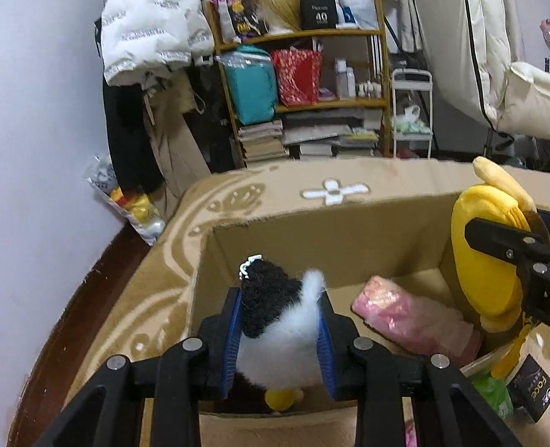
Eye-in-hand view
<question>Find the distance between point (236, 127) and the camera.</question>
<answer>105.3 cm.</answer>
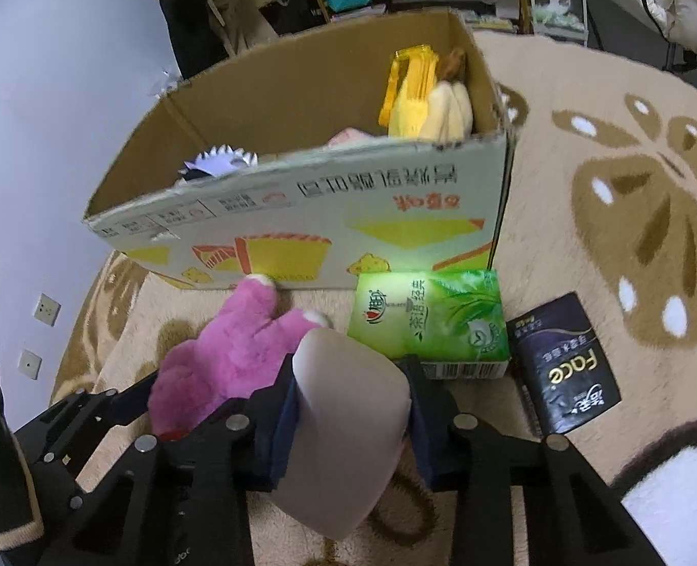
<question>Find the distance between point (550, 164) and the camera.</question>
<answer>18.8 cm.</answer>
